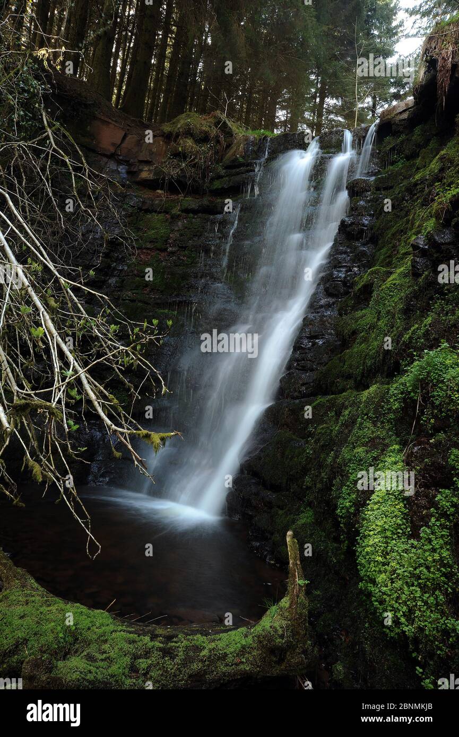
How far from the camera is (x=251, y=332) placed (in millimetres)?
8922

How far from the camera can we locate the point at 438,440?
11.4 feet

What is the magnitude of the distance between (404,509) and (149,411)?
6.43m

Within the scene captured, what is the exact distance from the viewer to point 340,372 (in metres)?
5.67

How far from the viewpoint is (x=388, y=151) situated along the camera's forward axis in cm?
897

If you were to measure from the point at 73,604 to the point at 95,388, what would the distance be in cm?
163

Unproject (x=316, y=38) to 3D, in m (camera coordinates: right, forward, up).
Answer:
(2.75, 13.59, 10.43)

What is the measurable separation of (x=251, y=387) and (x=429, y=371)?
4481mm

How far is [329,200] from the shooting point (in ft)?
31.6

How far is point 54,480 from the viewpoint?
261 cm

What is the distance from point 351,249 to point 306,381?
2998mm

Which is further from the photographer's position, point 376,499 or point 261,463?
point 261,463

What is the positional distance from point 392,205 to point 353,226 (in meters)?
0.75

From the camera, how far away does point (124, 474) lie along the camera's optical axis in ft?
28.1

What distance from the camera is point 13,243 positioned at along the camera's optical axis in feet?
22.0

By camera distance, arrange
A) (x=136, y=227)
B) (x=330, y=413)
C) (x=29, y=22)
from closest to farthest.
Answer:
(x=330, y=413), (x=29, y=22), (x=136, y=227)

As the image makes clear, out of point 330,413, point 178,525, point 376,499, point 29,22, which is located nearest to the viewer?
point 376,499

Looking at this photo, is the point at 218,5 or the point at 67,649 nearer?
the point at 67,649

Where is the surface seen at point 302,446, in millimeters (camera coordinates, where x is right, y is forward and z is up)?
(923, 5430, -980)

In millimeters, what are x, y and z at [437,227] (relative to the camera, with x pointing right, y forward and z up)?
(2283, 4727, 1552)

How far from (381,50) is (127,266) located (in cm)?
1597

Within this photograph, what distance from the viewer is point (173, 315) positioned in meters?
9.92

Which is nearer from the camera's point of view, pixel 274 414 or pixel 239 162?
pixel 274 414
